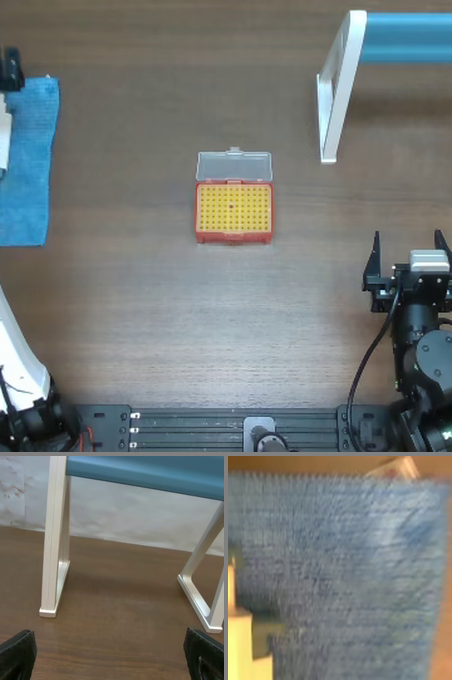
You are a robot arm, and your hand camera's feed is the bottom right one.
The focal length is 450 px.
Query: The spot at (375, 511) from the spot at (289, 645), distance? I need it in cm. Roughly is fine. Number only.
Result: 6
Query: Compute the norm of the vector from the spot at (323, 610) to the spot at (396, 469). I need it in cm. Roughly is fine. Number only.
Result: 6
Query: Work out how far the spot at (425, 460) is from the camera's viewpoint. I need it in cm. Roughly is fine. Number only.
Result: 18
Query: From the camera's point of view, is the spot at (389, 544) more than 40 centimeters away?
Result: No.
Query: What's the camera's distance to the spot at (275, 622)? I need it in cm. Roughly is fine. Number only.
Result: 17
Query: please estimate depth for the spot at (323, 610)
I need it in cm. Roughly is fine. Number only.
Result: 18
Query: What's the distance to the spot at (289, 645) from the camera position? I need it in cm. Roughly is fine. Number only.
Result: 18
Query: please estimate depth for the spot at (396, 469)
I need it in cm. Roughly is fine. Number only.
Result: 18
